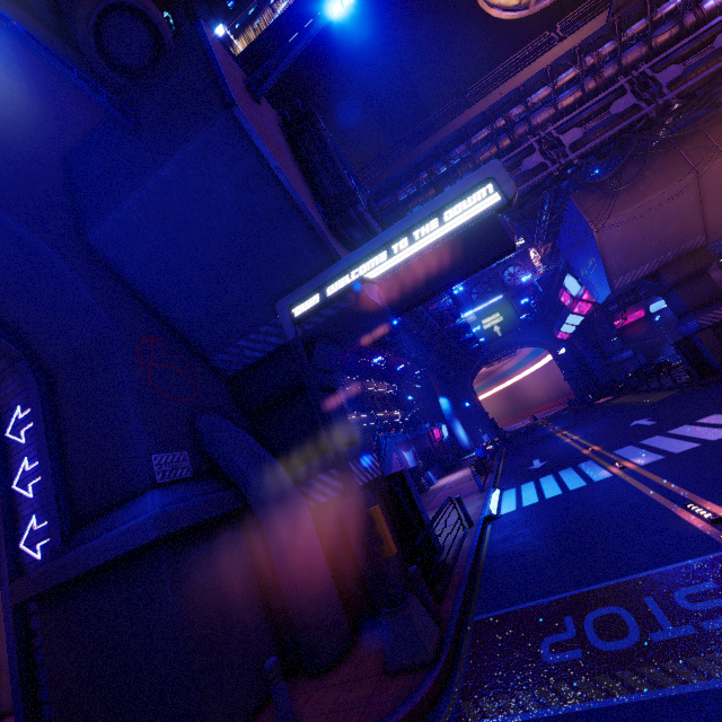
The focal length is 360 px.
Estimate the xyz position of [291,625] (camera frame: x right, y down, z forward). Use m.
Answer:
(-1.46, 5.58, 7.62)

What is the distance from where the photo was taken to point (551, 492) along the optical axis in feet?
43.5

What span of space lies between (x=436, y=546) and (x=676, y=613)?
6.79m

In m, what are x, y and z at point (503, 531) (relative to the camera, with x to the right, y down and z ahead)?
(4.43, 5.31, 11.21)

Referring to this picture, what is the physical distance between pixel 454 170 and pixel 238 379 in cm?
1976

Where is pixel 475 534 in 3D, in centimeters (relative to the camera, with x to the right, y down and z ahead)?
(365, 552, 1151)

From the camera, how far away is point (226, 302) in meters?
9.59

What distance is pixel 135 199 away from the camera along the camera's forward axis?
26.9 ft

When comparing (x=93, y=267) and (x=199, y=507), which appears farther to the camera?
(x=93, y=267)

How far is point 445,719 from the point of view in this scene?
4812 millimetres

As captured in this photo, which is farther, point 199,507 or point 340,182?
point 340,182

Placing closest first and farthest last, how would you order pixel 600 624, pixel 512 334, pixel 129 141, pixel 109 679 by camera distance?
pixel 600 624 → pixel 109 679 → pixel 129 141 → pixel 512 334

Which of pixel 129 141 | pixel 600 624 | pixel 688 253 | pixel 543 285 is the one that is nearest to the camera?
pixel 600 624

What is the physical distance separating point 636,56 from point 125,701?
32369 mm

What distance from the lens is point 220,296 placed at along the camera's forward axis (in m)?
9.48

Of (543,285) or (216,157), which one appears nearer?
(216,157)

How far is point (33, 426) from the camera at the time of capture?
341 inches

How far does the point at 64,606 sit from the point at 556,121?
1152 inches

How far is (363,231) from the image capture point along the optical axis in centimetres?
932

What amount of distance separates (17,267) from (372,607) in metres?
11.1

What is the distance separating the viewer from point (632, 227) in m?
22.2

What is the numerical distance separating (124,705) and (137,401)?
551 cm

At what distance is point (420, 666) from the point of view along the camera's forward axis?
582cm
